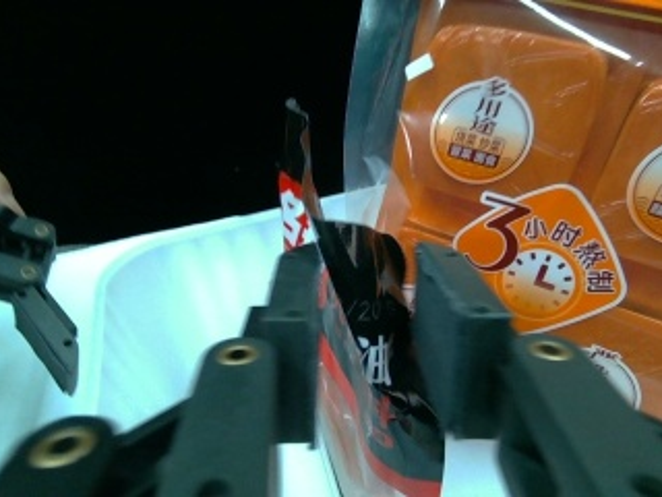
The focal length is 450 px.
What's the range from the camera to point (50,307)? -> 17.7 cm
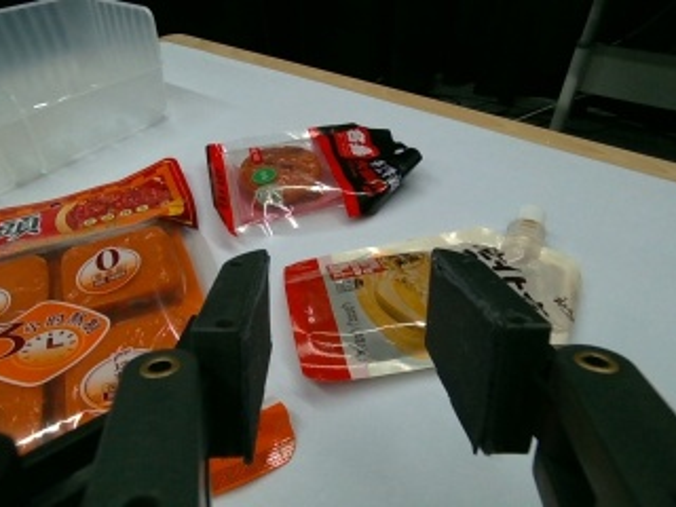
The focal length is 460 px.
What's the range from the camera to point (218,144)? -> 36.4 cm
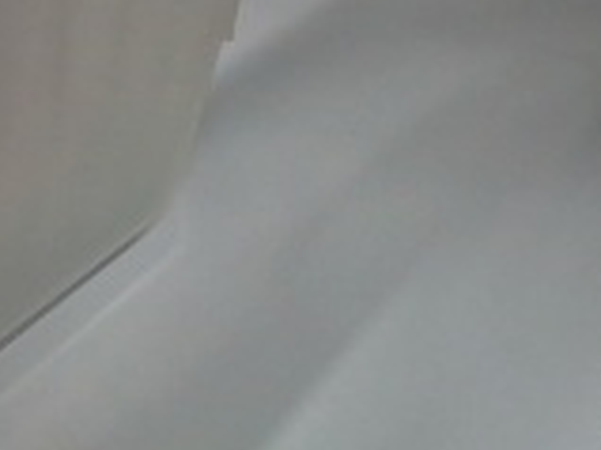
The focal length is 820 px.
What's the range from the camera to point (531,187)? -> 24.8 cm
